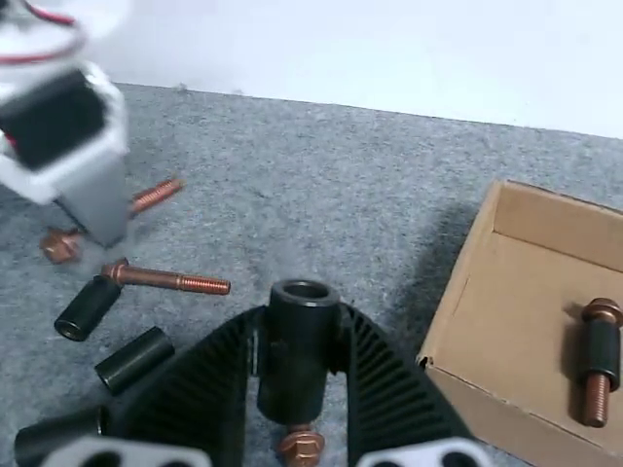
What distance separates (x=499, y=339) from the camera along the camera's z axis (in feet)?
0.79

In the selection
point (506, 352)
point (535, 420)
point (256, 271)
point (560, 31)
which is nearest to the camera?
point (535, 420)

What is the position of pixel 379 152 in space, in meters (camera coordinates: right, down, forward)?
(0.049, -0.073, 0.390)

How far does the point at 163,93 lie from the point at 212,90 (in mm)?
51

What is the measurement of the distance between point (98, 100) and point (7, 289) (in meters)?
0.17

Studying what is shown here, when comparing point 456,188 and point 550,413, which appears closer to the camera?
point 550,413

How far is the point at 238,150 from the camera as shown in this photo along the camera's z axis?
15.13 inches

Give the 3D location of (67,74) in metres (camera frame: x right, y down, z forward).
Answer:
(-0.088, -0.055, 0.151)

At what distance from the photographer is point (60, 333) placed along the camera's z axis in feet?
0.76

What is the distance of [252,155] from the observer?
1.244 feet

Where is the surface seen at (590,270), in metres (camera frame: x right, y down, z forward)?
(0.172, 0.024, 0.284)

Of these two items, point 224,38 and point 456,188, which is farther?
point 224,38

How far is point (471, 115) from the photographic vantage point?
0.44 m

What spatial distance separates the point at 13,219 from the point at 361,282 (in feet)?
0.80

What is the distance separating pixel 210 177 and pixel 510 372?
25.3 cm

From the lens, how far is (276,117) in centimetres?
43.3

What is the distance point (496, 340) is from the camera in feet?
0.79

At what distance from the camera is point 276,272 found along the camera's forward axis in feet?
0.90

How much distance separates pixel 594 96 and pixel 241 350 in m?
0.43

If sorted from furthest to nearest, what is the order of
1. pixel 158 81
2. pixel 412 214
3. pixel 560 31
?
pixel 158 81 → pixel 560 31 → pixel 412 214

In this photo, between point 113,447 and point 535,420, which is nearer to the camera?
point 113,447

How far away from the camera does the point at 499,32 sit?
390 millimetres

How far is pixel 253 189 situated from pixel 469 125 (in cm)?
22.8
